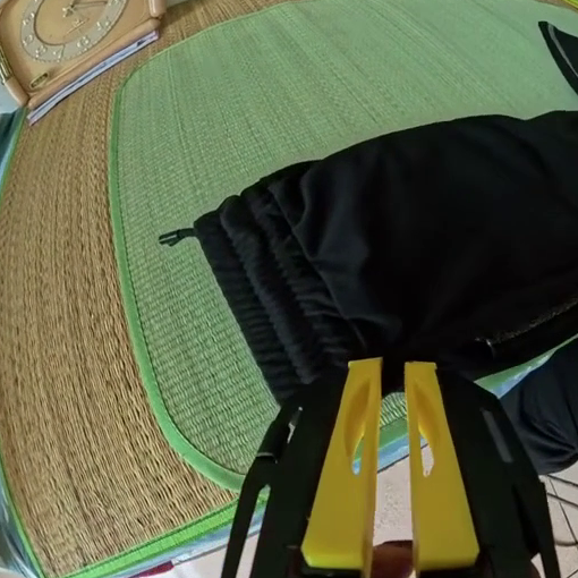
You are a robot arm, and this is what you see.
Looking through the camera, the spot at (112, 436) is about 29.1 cm away.
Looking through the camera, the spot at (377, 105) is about 38.5 cm away.
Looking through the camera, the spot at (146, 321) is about 32.6 cm away.
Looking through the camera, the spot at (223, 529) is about 23.3 cm away.
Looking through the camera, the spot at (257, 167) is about 37.2 cm away.
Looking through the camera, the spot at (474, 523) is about 4.8 cm away.
